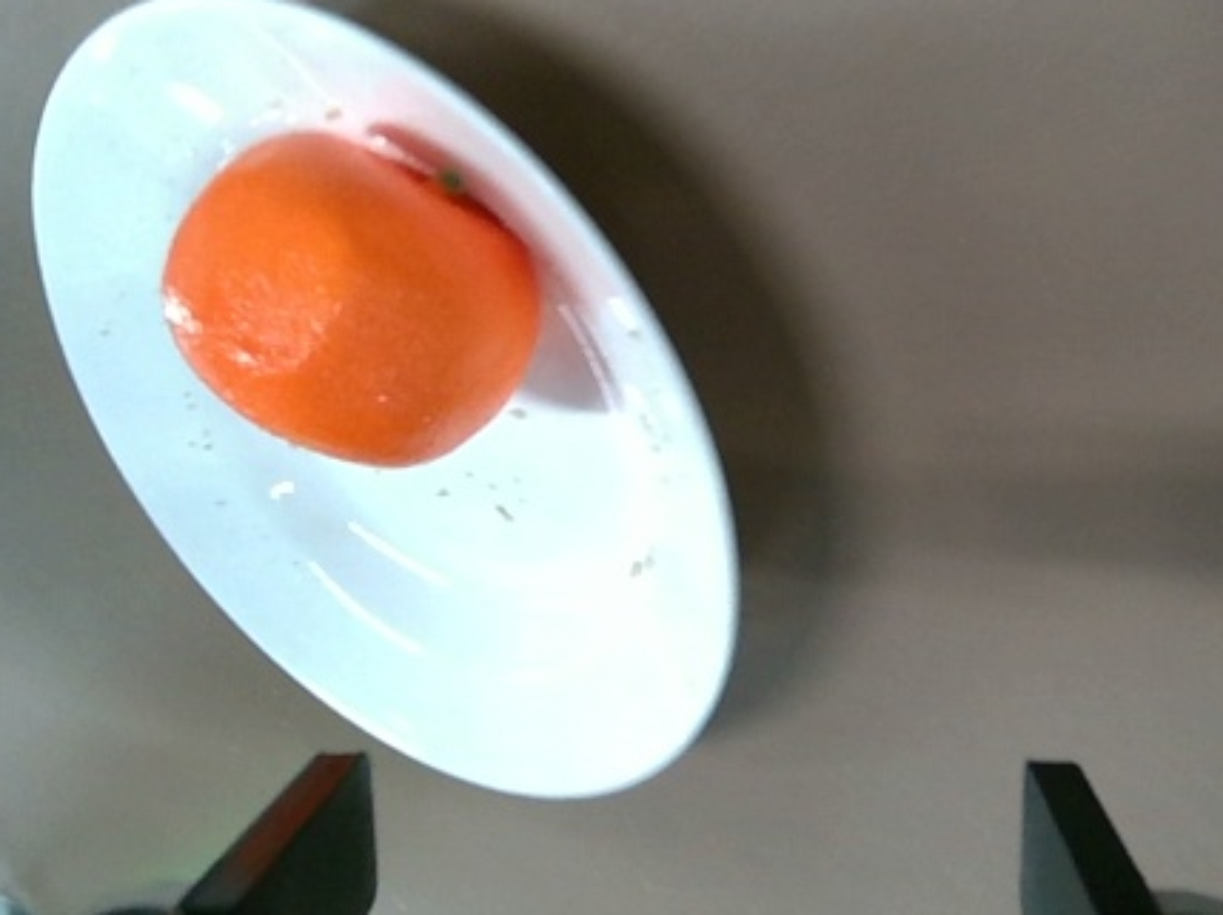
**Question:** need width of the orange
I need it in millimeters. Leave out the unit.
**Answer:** 72

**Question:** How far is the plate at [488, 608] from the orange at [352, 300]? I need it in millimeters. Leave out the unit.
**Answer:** 135

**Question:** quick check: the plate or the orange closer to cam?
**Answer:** orange

